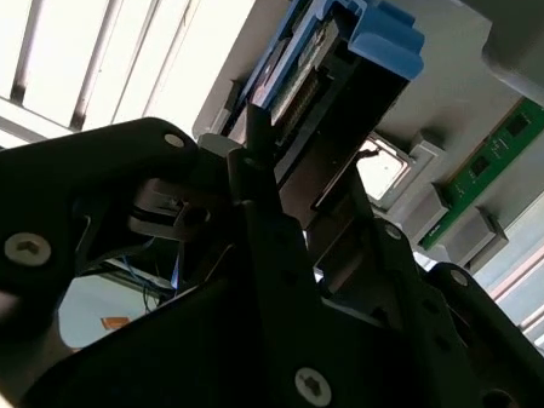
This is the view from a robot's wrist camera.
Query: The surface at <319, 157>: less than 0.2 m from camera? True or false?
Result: True.
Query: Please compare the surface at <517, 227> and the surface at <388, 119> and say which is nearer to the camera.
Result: The surface at <388, 119>.
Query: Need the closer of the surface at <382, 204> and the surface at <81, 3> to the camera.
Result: The surface at <81, 3>.
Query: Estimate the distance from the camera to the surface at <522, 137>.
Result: 0.257 m.
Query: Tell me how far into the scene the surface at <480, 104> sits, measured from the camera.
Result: 0.269 m.
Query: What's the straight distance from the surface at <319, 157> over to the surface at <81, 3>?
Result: 0.198 m.
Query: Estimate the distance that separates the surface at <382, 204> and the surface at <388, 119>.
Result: 0.053 m.
